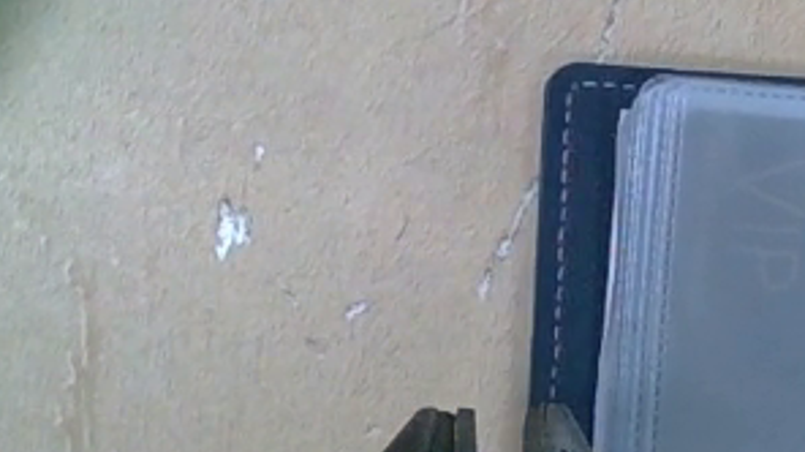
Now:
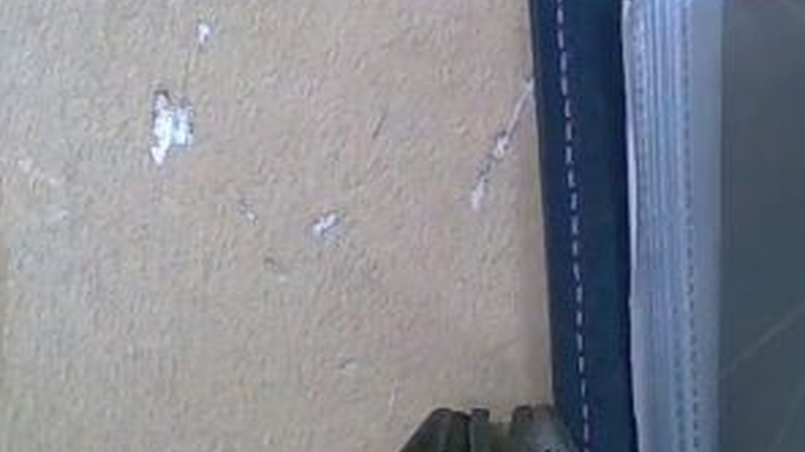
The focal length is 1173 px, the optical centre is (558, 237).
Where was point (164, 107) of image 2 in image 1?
[227, 213]
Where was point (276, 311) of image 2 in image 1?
[314, 383]
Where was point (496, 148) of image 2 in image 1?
[499, 249]
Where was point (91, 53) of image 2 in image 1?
[169, 169]
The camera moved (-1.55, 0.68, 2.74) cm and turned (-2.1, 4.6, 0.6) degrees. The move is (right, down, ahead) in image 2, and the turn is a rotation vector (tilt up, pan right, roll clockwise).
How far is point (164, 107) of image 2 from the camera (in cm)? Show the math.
In image 1: (227, 213)
Lens distortion: small
With the camera's turn undone = (227, 213) rotated by (2.1, -4.6, -0.6) degrees = (122, 173)
Shift in y = 173 - 107 = 66 px
Pixels from centre = 173 - 237 = -64 px
Depth = (focal length * move down - pixels from centre * move ahead) / shift = (1173 * 0.68 - (-64) * 2.74) / 66 = (797.64 - (-175.36)) / 66 = 973 / 66 = 14.7 cm
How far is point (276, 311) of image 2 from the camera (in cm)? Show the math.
In image 1: (314, 383)
Lens distortion: small
With the camera's turn undone = (314, 383) rotated by (2.1, -4.6, -0.6) degrees = (216, 345)
Shift in x = 216 - 276 = -60 px
Pixels from centre = 216 - 558 = -342 px
Depth = (focal length * move right - pixels from centre * move ahead) / shift = (1173 * (-1.55) - (-342) * 2.74) / (-60) = (-1818.15 - (-937.08)) / (-60) = -881.07 / (-60) = 14.7 cm
